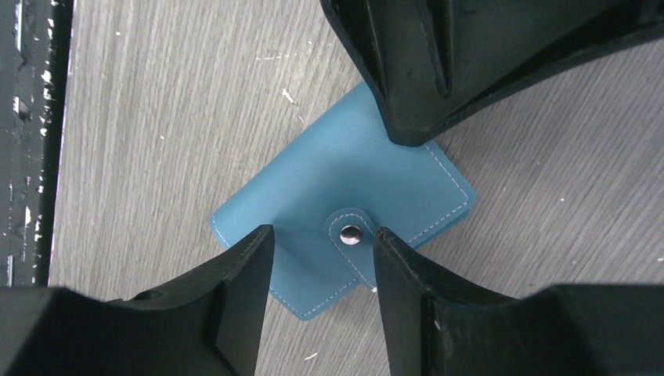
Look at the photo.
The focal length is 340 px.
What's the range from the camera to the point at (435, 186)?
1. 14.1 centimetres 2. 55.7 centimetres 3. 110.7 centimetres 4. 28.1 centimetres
1
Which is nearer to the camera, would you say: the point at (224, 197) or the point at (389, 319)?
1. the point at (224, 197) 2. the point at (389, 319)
2
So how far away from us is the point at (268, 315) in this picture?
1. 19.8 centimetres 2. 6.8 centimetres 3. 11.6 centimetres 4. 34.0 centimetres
1
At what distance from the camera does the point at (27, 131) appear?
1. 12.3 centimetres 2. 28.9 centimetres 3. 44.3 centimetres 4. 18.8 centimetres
4
